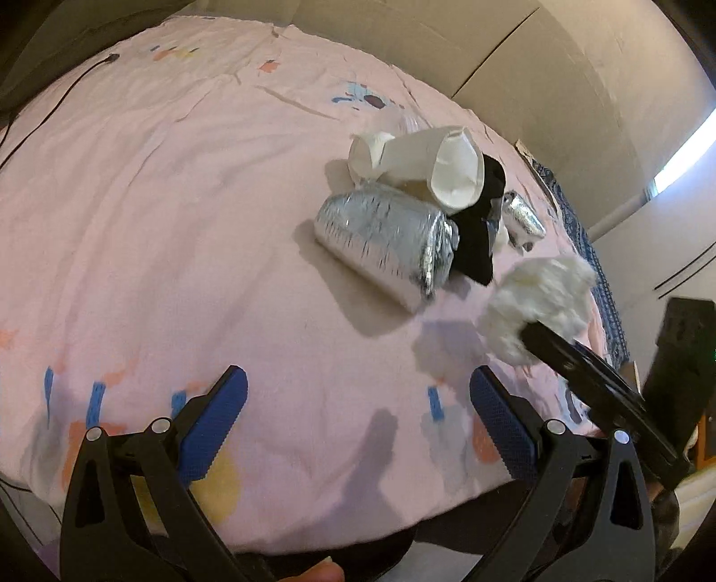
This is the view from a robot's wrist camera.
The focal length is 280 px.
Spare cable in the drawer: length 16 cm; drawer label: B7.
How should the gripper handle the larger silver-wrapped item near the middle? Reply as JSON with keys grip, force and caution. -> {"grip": "close the jaws across its narrower sides", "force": "light", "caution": "the wrapping looks thin and could tear or crush"}
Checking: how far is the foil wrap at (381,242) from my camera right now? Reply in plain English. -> Depth: 15.0 cm.
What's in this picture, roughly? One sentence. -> A gripper with blue pads reaches over a pale pink patterned cloth holding silver-wrapped items, a white paper-like roll and a black item, with a blurry white crumpled thing and part of a second black gripper on the right.
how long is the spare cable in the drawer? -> 16 cm
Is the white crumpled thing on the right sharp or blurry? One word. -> Blurry
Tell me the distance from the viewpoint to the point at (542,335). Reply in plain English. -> Around 13.5 cm.
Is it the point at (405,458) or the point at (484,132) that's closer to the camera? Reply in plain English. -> Looks like the point at (405,458).
